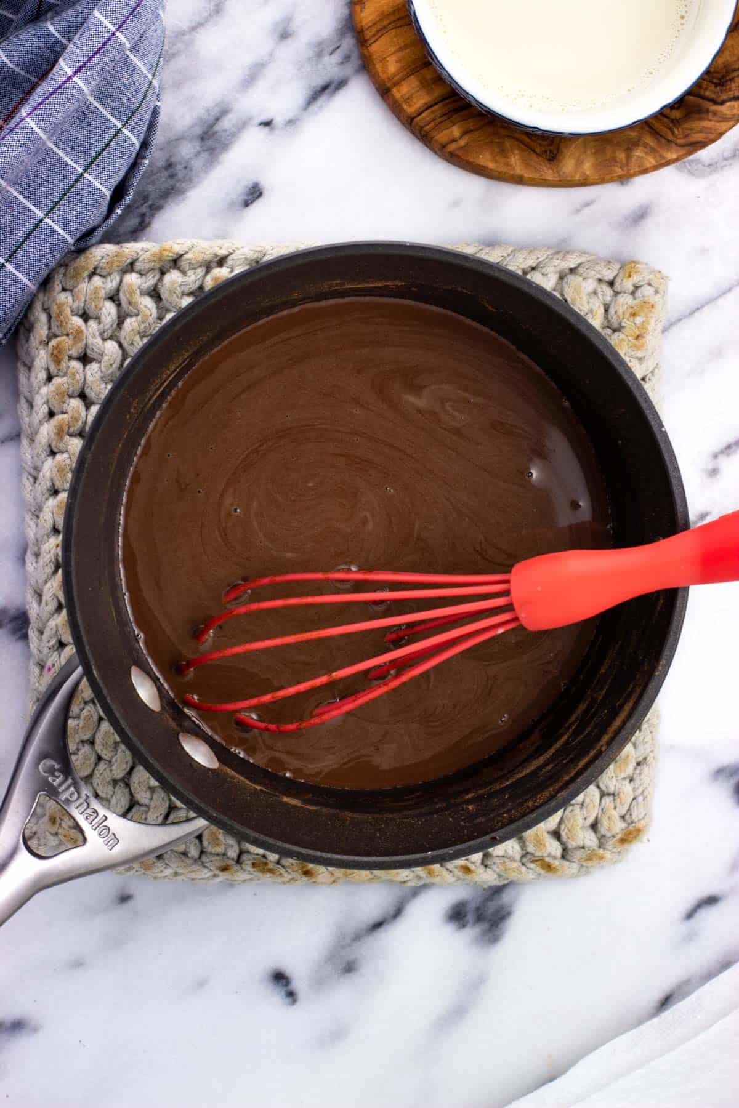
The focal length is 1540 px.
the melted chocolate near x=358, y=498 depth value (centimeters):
49.9
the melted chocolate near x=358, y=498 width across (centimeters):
15.8
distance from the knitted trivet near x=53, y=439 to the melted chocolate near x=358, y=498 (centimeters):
11.7
